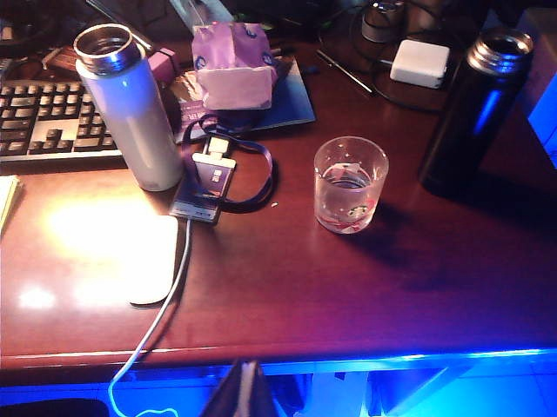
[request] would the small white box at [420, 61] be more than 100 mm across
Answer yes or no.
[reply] No
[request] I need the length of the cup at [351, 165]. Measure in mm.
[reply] Somewhere around 113 mm.
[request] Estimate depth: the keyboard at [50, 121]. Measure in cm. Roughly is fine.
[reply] It's roughly 56 cm from the lens.
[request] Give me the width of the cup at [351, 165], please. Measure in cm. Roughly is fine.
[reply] I'd estimate 7 cm.
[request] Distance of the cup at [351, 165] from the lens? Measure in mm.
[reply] About 458 mm from the camera.
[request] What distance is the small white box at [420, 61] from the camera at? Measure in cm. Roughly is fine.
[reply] About 62 cm.
